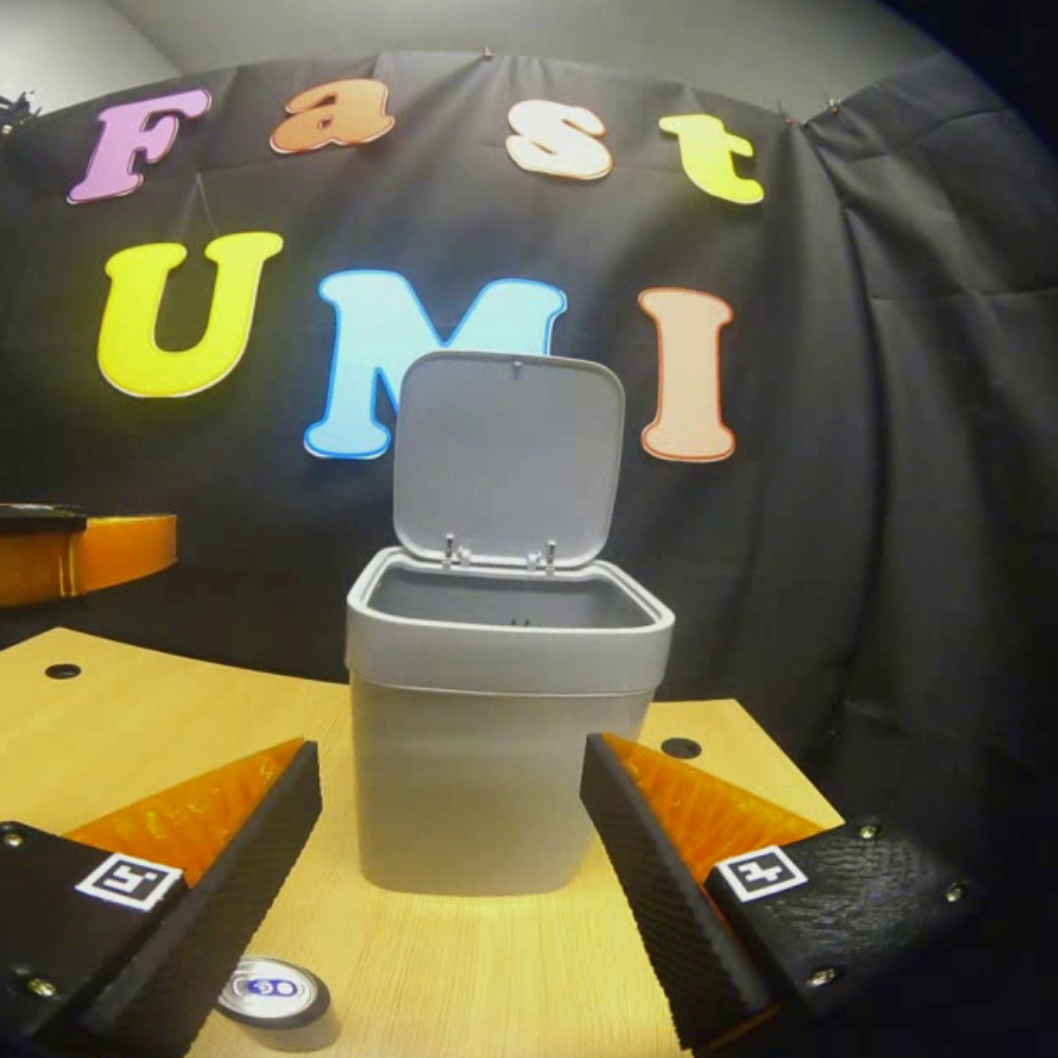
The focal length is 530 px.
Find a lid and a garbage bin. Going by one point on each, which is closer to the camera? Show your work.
Lid: at (507, 448), depth: about 44.7 cm
Garbage bin: at (507, 634), depth: about 27.2 cm
Comparison: 27.2 < 44.7
Closer to the camera: garbage bin
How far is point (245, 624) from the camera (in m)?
0.708
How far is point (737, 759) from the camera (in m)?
0.546
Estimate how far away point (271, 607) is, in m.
0.709
